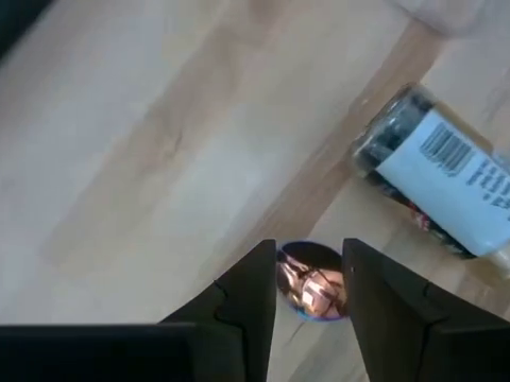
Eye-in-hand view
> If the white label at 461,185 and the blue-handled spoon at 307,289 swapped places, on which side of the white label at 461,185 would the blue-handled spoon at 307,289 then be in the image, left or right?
right
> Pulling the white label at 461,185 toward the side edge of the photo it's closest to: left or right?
right
